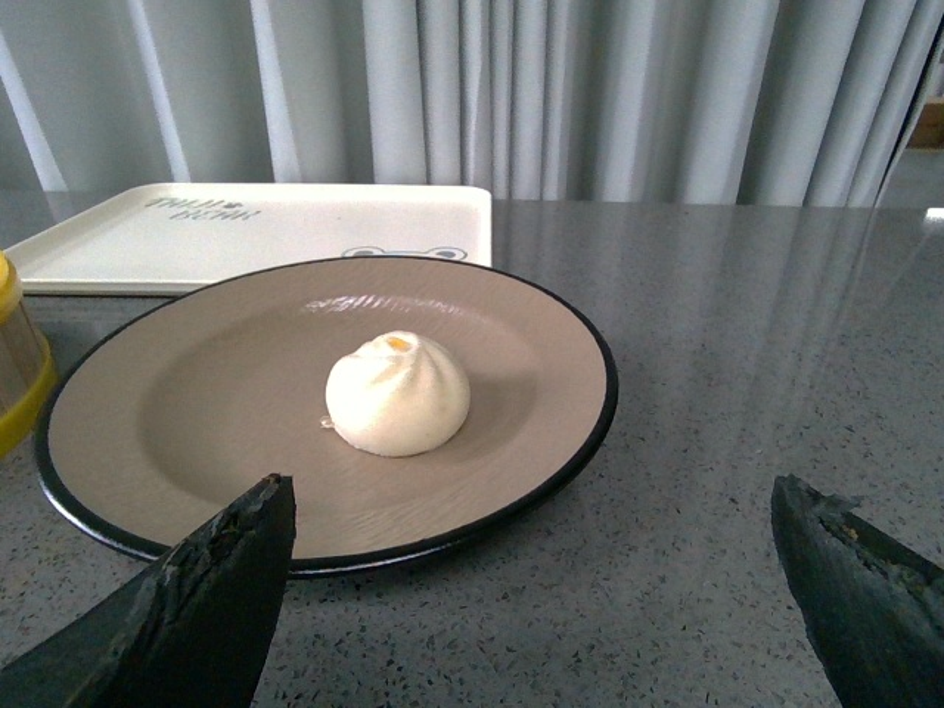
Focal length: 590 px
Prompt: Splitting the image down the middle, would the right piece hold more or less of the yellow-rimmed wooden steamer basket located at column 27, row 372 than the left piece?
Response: Less

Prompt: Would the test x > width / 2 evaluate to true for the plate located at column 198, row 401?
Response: No

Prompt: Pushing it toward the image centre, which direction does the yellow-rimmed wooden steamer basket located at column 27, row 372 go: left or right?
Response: Right

